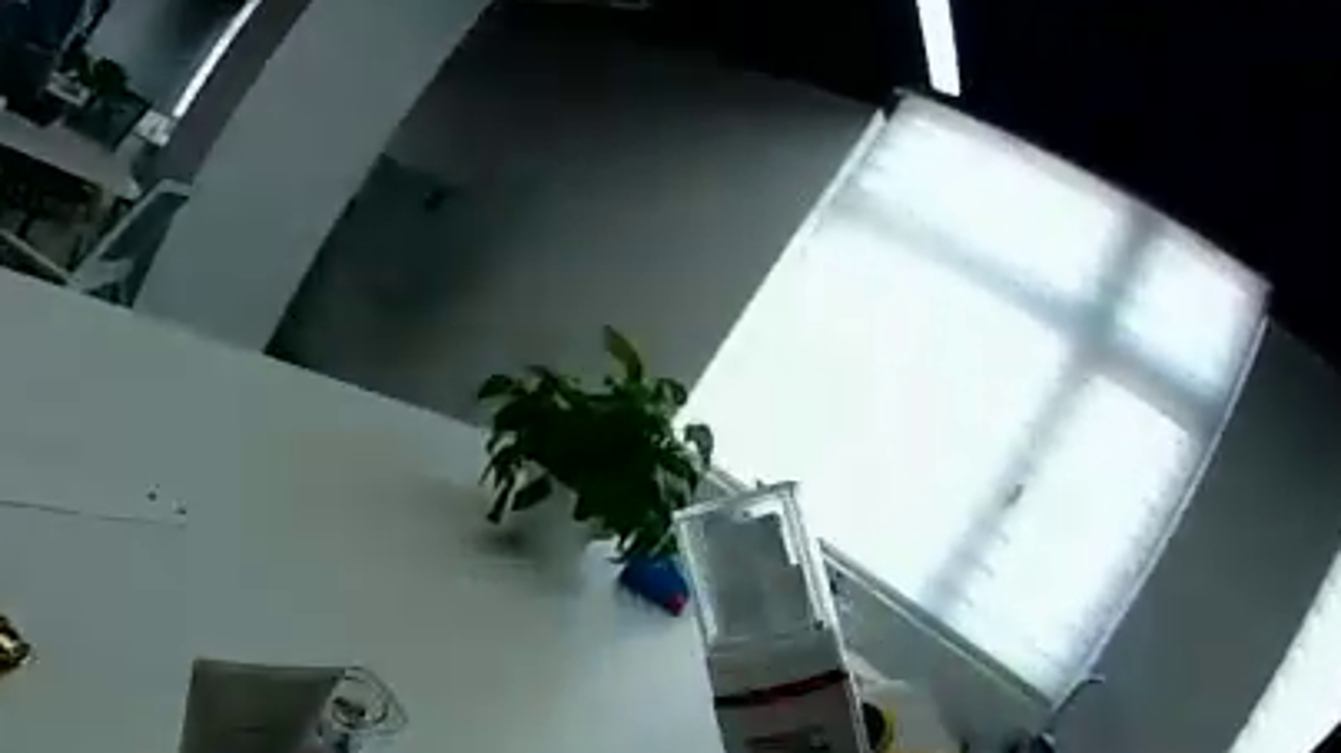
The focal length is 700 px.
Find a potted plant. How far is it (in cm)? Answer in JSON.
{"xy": [609, 449], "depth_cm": 103.4}
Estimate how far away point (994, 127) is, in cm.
239.4
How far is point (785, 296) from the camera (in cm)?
266.2
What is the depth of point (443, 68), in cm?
348.4
